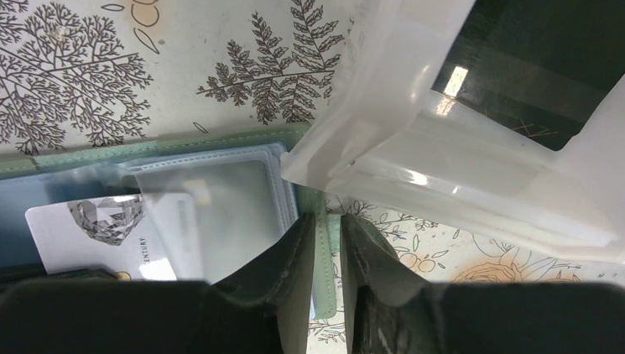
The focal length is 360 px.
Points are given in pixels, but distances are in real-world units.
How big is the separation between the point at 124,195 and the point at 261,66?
68 mm

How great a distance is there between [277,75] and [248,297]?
0.098 meters

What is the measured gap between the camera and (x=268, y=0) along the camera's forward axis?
11.4cm

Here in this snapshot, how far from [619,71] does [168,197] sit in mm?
170

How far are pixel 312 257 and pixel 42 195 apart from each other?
0.103 m

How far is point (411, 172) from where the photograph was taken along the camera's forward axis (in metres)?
0.142

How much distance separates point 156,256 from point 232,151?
0.179ft

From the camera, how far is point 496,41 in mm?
118

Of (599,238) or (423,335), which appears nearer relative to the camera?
(423,335)

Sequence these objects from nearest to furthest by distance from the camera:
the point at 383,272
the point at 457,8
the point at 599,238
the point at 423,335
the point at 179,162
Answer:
the point at 423,335 → the point at 383,272 → the point at 457,8 → the point at 179,162 → the point at 599,238

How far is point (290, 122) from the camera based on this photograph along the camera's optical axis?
0.134m

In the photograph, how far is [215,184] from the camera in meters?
0.137

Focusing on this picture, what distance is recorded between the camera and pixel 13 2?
112 mm

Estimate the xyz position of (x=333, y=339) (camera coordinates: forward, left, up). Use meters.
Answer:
(0.195, -0.011, -0.088)

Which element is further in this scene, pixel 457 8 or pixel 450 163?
pixel 450 163

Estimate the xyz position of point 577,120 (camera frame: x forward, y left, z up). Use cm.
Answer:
(13.2, -10.0, 2.1)

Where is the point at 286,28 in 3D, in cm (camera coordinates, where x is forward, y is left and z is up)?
(11.8, 0.8, 4.8)

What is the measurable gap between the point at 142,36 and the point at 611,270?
23.7 cm

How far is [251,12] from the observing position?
0.115 metres

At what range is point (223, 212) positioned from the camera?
0.467 ft

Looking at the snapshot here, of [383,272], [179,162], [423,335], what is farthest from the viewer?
[179,162]

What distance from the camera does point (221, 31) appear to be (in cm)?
11.8

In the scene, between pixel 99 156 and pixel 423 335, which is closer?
pixel 423 335
